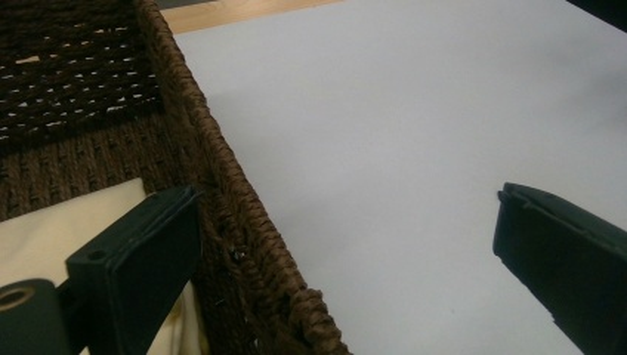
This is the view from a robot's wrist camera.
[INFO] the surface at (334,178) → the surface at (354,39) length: 21 centimetres
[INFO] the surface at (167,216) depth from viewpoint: 7 centimetres
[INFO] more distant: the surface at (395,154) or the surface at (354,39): the surface at (354,39)
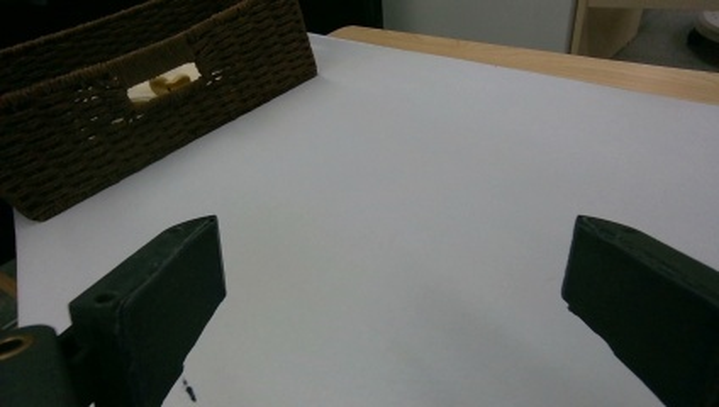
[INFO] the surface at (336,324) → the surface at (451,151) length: 18 centimetres
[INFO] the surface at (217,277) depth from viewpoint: 9 centimetres
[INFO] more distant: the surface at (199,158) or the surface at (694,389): the surface at (199,158)
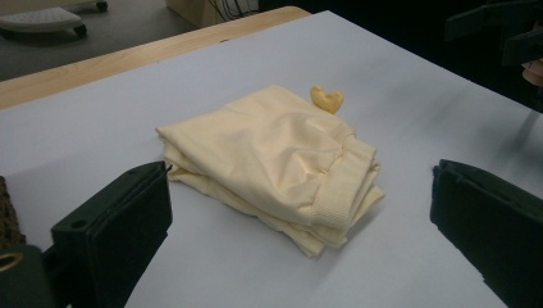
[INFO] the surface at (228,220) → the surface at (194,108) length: 16 centimetres
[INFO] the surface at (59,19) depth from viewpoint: 148 centimetres
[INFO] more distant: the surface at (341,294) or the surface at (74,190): the surface at (74,190)
